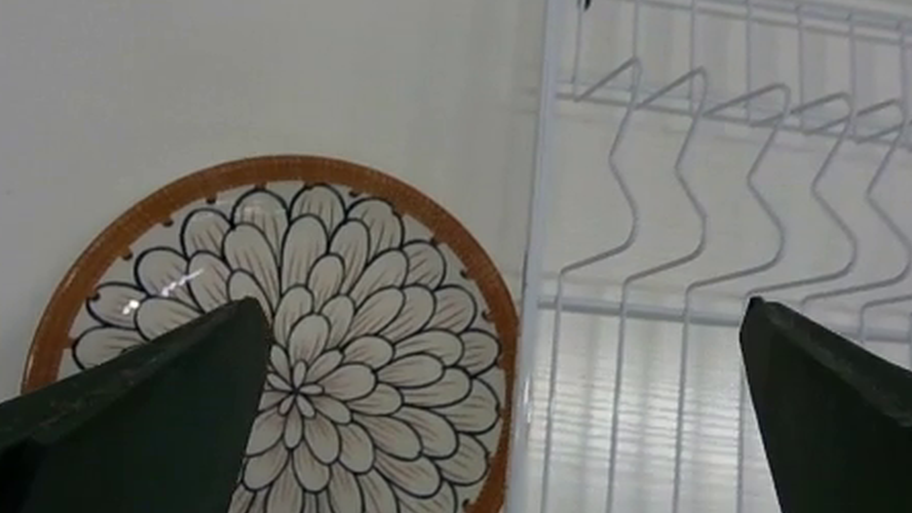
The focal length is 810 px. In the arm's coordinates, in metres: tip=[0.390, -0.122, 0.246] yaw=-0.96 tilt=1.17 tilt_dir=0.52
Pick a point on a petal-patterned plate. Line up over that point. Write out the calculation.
Petal-patterned plate: at (370, 493)
Going straight down, the gripper lands at: (424, 401)
Gap right in the image ≈ -0.022 m
Gap up in the image ≈ -0.040 m
Image right, in the arm's axes = (cos(yaw), sin(yaw)) = (cos(-0.96), sin(-0.96)) = (0.574, -0.819)
Image up, in the arm's axes = (-sin(yaw), cos(yaw)) = (0.819, 0.574)
Move = gap right * image right + gap up * image up = -0.022 * (0.574, -0.819) + (-0.040) * (0.819, 0.574) = (-0.045, -0.005) m
Target = tip + move = (0.390, -0.122) + (-0.045, -0.005) = (0.345, -0.127) m
Distance to move = sqrt((-0.045)^2 + (-0.005)^2) = 0.045 m
Lined up before moving (within 0.02 m)? 0.045 >= 0.02, so no
